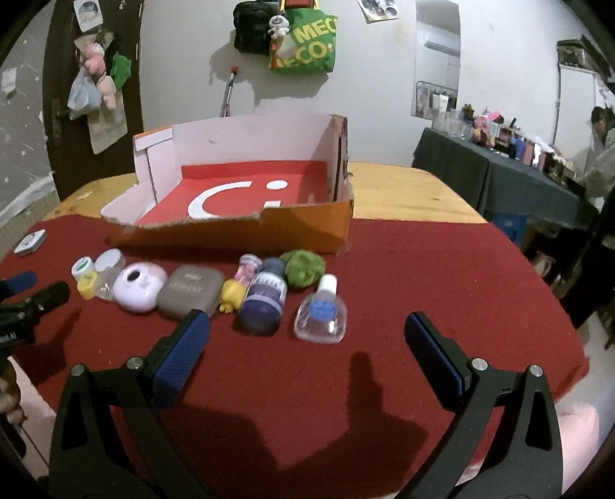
(1) Give me the range from the camera to the green bag at (307, 42). Use centimetres. Leave out the unit.
Solution: 81.9
(2) Tell me which of the surface at (243, 299) and the surface at (282, 144) is more distant from the lens.
Solution: surface at (282, 144)
(3) closer to camera: the surface at (494, 244) or the surface at (266, 102)?
Solution: surface at (494, 244)
(4) Could you figure out which of the surface at (412, 379) and the surface at (375, 276) is farther away?
Solution: surface at (375, 276)
(5) distance camera the surface at (380, 211)
Use centimetres. Leave out the unit.
Solution: 30.6
